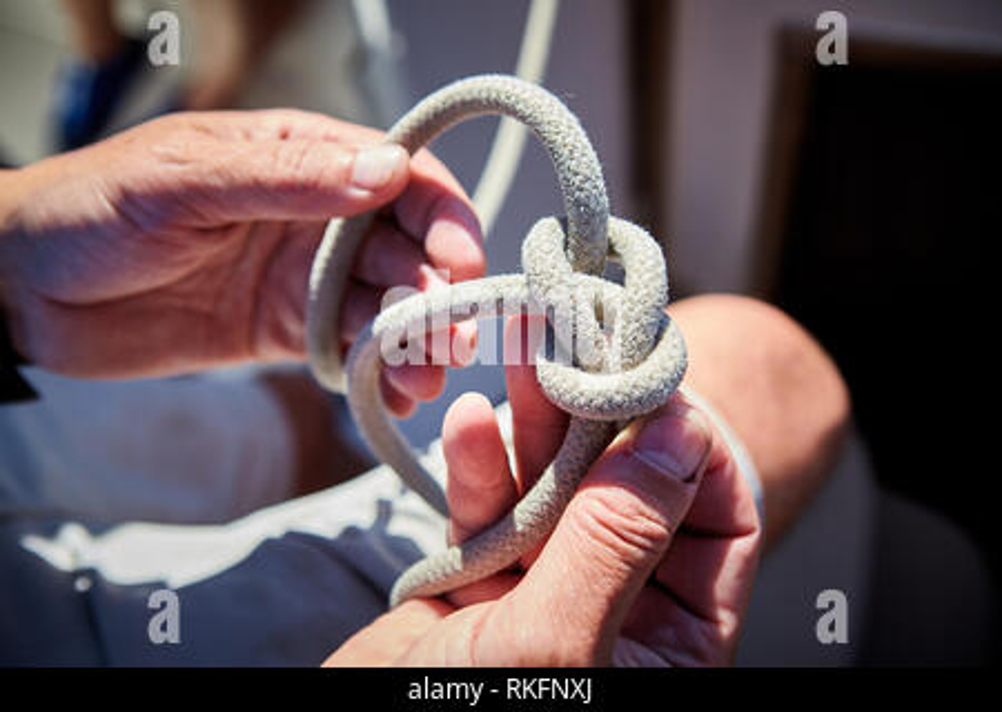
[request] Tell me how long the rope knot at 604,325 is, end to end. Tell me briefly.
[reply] Best guess, 56 millimeters.
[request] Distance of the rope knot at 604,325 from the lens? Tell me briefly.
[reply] Somewhere near 282 millimeters.
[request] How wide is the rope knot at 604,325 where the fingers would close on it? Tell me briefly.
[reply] Around 36 millimeters across.
